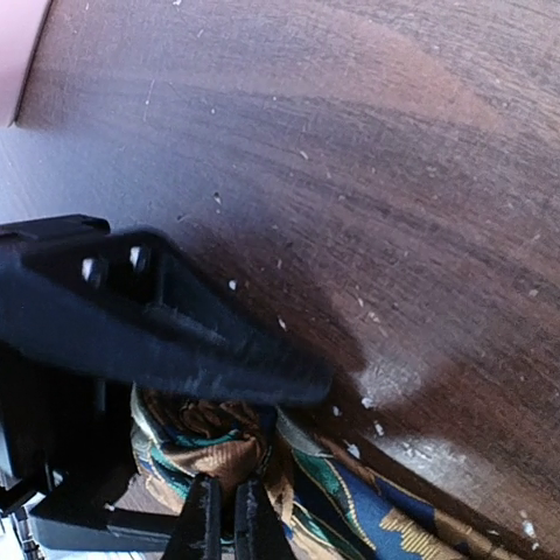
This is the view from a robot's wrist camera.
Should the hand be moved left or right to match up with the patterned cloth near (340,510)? right
